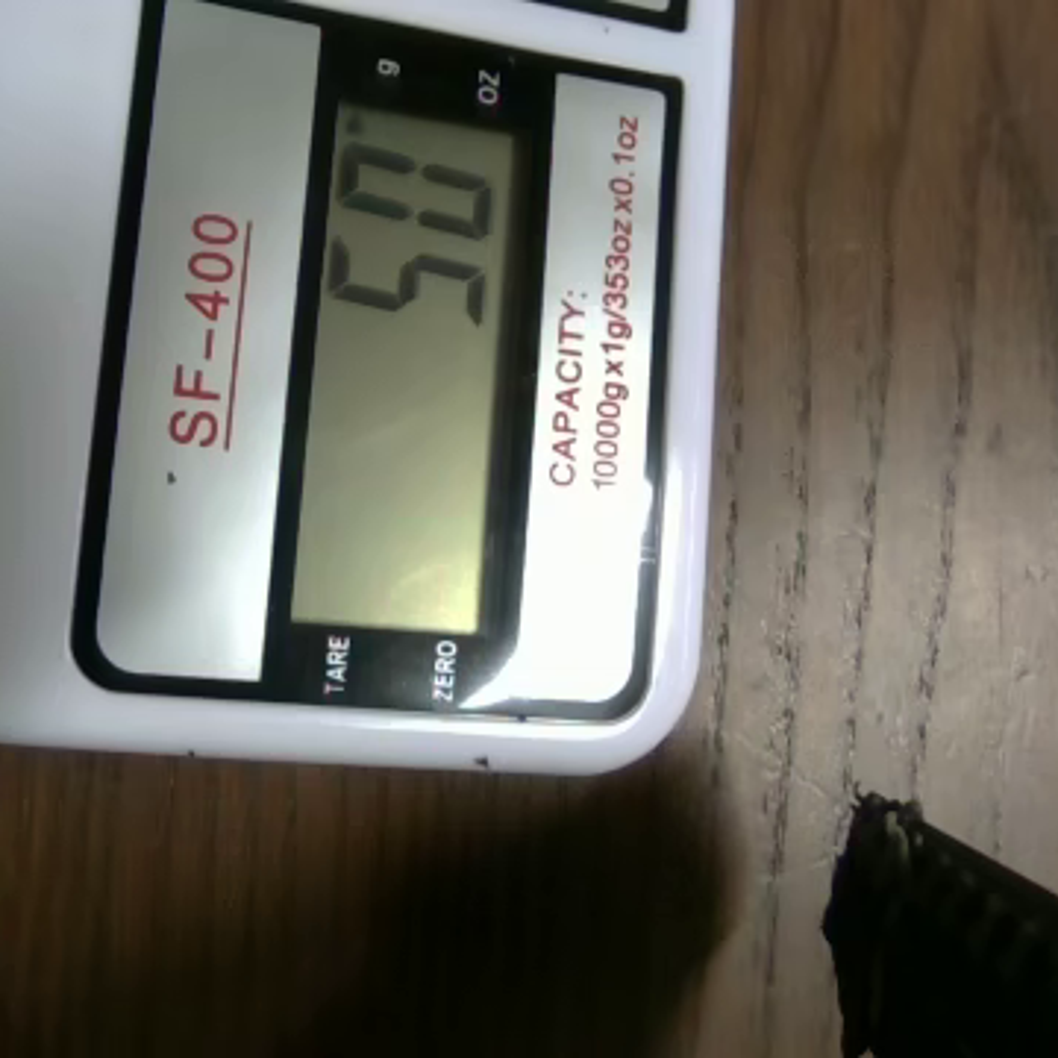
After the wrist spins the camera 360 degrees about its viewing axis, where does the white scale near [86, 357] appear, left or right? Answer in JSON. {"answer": "left"}
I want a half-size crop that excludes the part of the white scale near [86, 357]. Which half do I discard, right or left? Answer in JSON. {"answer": "left"}
